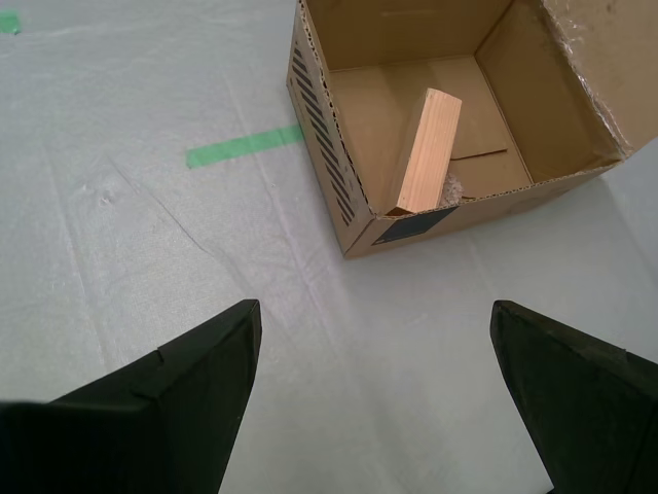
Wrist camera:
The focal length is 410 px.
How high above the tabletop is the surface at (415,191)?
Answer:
62 millimeters
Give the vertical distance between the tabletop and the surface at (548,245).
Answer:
0 millimeters
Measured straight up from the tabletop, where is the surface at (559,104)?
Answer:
75 millimeters
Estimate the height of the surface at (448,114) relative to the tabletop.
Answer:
67 millimeters
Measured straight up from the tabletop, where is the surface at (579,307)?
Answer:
0 millimeters
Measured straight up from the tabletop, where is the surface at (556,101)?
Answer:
74 millimeters
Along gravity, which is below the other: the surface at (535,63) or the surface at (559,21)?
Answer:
the surface at (535,63)
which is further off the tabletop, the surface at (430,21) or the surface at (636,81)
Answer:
the surface at (636,81)
